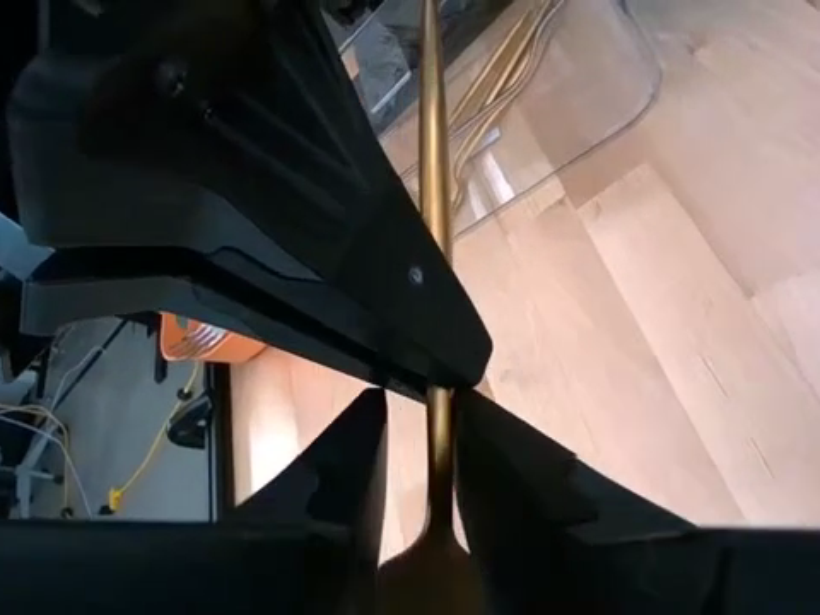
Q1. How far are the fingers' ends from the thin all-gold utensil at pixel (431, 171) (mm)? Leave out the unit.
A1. 49

